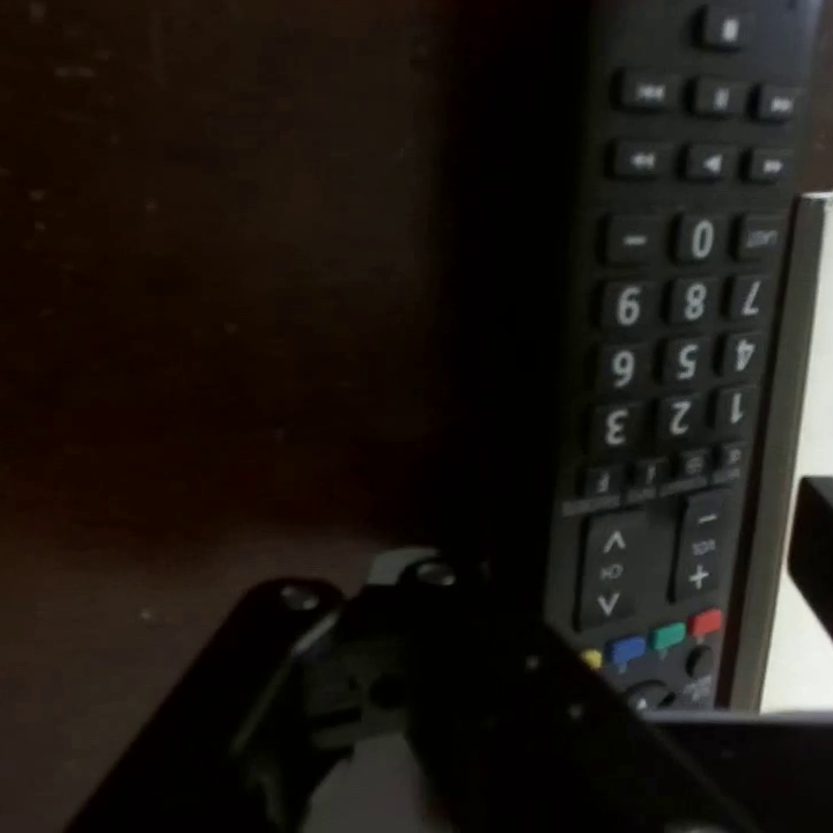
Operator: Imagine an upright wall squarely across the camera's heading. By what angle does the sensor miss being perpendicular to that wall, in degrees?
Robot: 32 deg.
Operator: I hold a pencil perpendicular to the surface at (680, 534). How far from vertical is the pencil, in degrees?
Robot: 4 deg.
